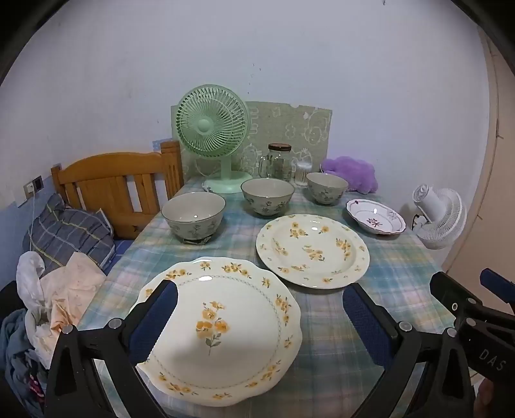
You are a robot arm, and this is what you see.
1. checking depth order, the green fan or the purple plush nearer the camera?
The green fan.
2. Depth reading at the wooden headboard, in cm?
Around 70.5 cm.
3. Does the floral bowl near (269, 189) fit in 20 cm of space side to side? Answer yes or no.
Yes.
